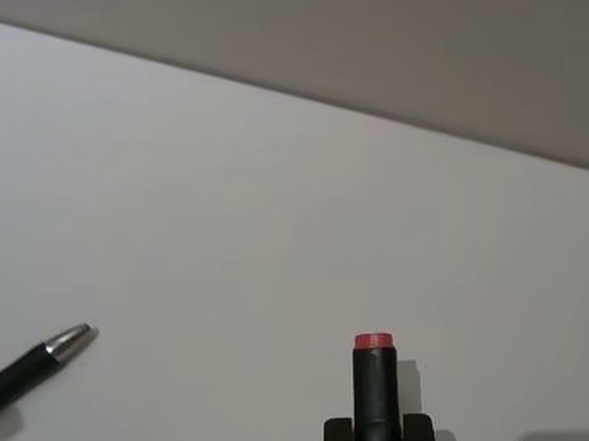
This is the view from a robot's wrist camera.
Question: For this image, determine the depth of the spot at (273, 374).
(A) 13.7 centimetres
(B) 7.6 centimetres
(C) 24.7 centimetres
Answer: (C) 24.7 centimetres

Question: Work out how far the spot at (94, 74) is from the camera's viewpoint.
(A) 35.6 centimetres
(B) 99.5 centimetres
(C) 70.6 centimetres
(D) 50.1 centimetres
Answer: (A) 35.6 centimetres

Question: What distance separates the spot at (94, 74) from the spot at (526, 71)?
(A) 39.5 centimetres
(B) 8.8 centimetres
(C) 23.9 centimetres
(D) 14.5 centimetres
Answer: (C) 23.9 centimetres

Question: Tell me how far it is between the spot at (440, 345) and the spot at (92, 8).
(A) 49.9 centimetres
(B) 25.2 centimetres
Answer: (B) 25.2 centimetres

Question: If you measured straight from the spot at (198, 140) to the spot at (273, 374) with a ruler, what would you get?
(A) 40.4 centimetres
(B) 13.1 centimetres
(C) 23.0 centimetres
Answer: (B) 13.1 centimetres

